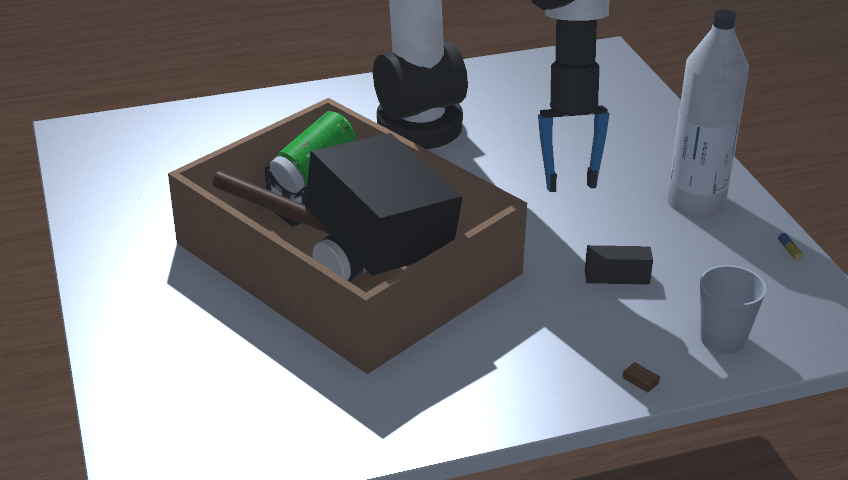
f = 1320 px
### Is the cup near x=725, y=318 less than 1 m out from the lens? Return a boolean.
False

### Are the camera and the block near x=618, y=264 less than 0.8 m apart? Return a boolean.
False

### What depth would a depth sensor at the camera report for the battery near x=790, y=246?
Approximately 1.88 m.

### Find out if the bottle near x=708, y=121 is farther than 1 m from the camera
Return a boolean.
True

### Looking at this photo, what's the depth of pixel x=610, y=273?
Approximately 1.82 m.

### How much distance separates the camera from pixel x=430, y=321?
Approximately 1.73 m.

### Is pixel x=350, y=420 nearer to the point the photo was taken from than pixel x=757, y=103? Return a boolean.
True

